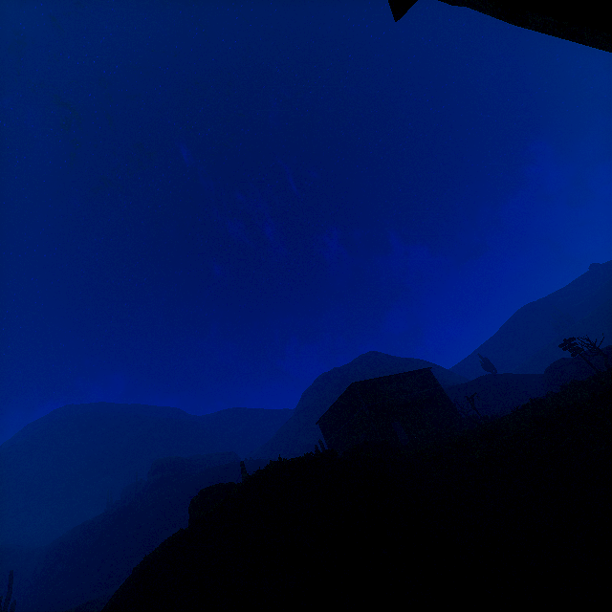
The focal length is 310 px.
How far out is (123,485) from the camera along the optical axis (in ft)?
227

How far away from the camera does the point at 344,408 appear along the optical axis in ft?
91.7

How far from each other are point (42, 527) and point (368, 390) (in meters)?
76.4

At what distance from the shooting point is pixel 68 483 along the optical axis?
234 feet

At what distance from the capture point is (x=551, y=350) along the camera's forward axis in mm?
68938

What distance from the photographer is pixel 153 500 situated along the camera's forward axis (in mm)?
45656

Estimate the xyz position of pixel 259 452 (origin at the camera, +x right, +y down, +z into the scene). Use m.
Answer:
(-11.25, 35.62, 74.25)

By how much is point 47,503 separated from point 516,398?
306 feet

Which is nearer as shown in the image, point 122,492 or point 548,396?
point 548,396

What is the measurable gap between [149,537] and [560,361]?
188ft

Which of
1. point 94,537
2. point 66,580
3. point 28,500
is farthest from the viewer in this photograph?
point 28,500

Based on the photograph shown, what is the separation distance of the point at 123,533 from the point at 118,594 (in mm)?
38840

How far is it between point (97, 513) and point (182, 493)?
33465 mm

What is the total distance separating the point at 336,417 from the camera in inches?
1148

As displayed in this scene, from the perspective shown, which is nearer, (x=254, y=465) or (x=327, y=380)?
(x=254, y=465)

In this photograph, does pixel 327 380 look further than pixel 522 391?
Yes

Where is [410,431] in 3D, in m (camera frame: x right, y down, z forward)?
(8.74, 10.50, 25.55)

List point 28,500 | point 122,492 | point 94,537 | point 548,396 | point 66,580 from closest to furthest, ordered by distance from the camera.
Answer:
1. point 548,396
2. point 66,580
3. point 94,537
4. point 122,492
5. point 28,500

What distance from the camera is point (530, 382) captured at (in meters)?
45.0

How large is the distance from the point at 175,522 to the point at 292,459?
39.7 m

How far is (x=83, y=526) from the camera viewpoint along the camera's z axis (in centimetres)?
4647

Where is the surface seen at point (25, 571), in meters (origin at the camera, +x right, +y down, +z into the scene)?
(-41.93, 39.65, 45.72)

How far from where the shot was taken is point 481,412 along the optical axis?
4109 centimetres
